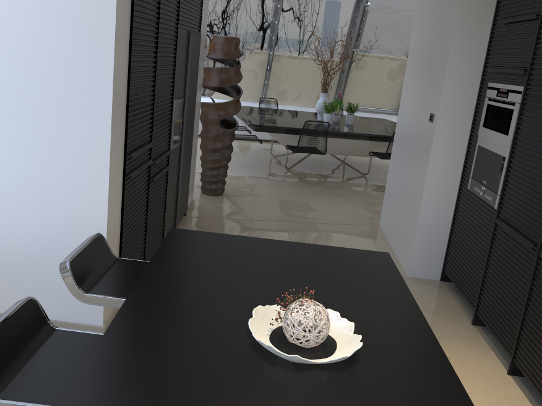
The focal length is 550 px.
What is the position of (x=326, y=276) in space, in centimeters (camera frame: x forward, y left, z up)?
(217, -22, -29)

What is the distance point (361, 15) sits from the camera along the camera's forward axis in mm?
10278

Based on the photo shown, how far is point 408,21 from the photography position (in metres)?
10.8

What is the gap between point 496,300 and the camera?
3577mm

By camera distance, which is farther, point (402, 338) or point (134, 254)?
point (134, 254)

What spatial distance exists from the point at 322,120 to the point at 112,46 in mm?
6206

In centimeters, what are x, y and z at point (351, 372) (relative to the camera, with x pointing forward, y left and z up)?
(151, -22, -46)

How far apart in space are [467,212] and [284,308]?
114 inches

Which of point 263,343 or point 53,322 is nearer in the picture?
point 263,343

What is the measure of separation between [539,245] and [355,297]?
1.61 m

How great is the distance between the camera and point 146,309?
1.72m

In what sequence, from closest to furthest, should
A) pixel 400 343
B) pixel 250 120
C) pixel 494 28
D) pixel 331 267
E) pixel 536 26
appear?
1. pixel 400 343
2. pixel 331 267
3. pixel 536 26
4. pixel 494 28
5. pixel 250 120

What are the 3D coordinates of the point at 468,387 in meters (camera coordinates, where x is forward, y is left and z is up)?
(3.11, -1.10, -1.03)

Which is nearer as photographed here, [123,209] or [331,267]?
[331,267]

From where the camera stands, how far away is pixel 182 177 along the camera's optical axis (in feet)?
16.7

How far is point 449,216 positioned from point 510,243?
107 centimetres

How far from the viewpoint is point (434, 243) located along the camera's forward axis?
457 cm

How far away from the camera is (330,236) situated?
5.46 m

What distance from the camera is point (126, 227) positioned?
3.38 metres

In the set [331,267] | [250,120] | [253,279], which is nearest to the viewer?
[253,279]

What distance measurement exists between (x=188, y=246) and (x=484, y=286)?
7.74 ft

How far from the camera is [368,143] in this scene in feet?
26.7

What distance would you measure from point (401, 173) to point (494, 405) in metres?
2.70
